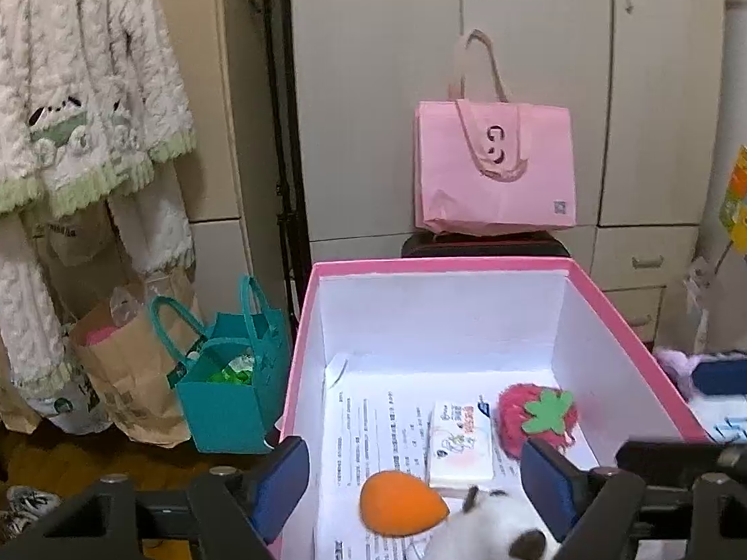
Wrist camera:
Find the depth of the orange sponge egg at pixel column 397, row 503. Roughly is fine. Tell me briefly. Answer: Estimated at 28 cm.
How wide does the white tissue pack at pixel column 461, row 428 measure? Roughly is fine. Tell me briefly. Answer: Somewhere near 4 cm.
Would a ruler show the orange sponge egg at pixel column 397, row 503 as wider than 2 cm? (yes/no) Answer: yes
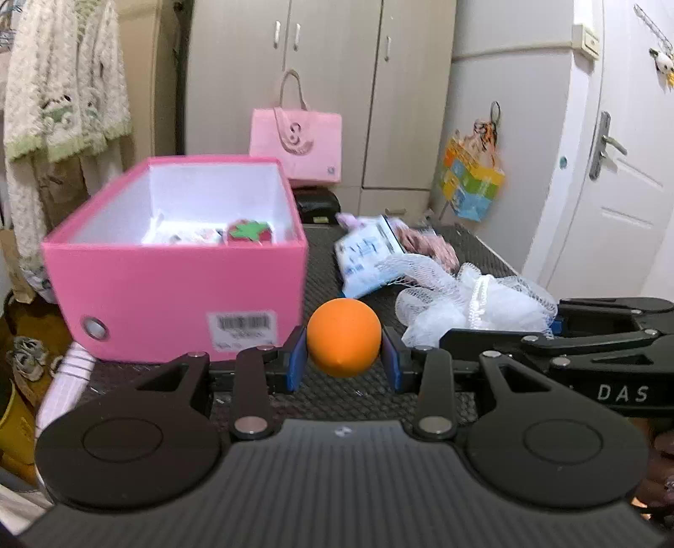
Find the depth of the pink box at pixel column 132, row 299. Roughly is fine. Tell me briefly. Answer: Estimated at 19 cm.
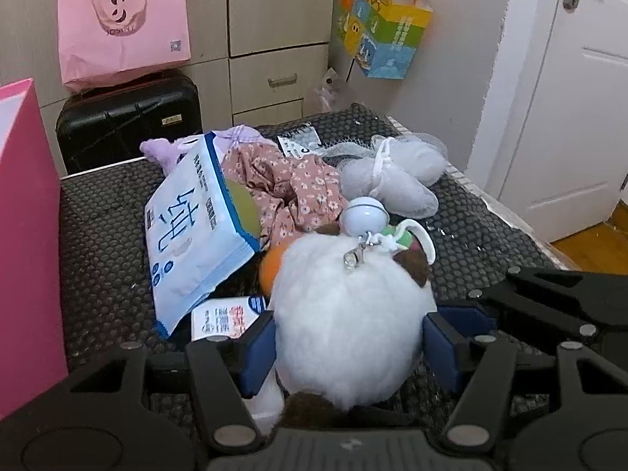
Find the depth of the white plush at pixel column 348, row 330. Roughly is fine. Tell me briefly. Answer: Estimated at 14 cm.
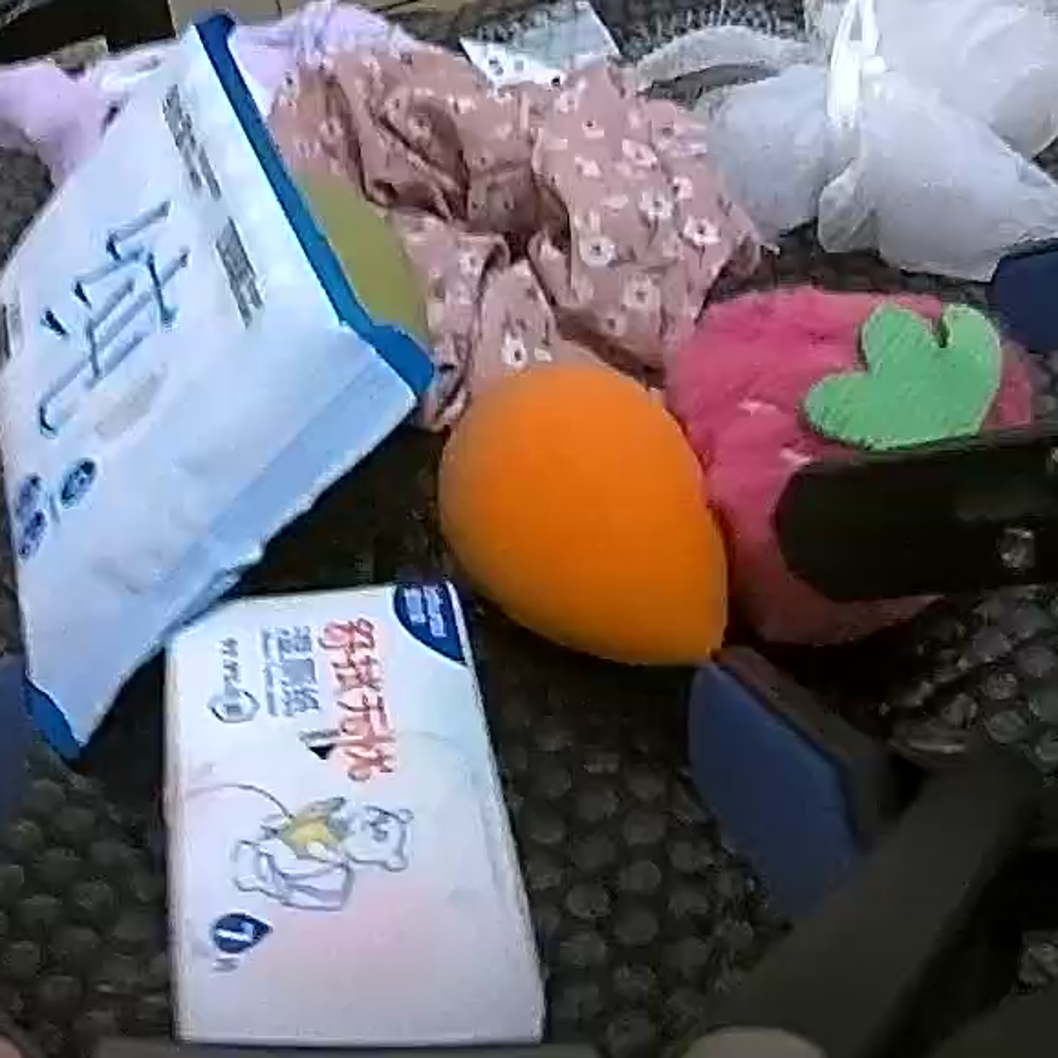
Find the depth of the orange sponge egg at pixel column 575, row 513. Roughly is fine. Tell me briefly. Answer: Estimated at 19 cm.
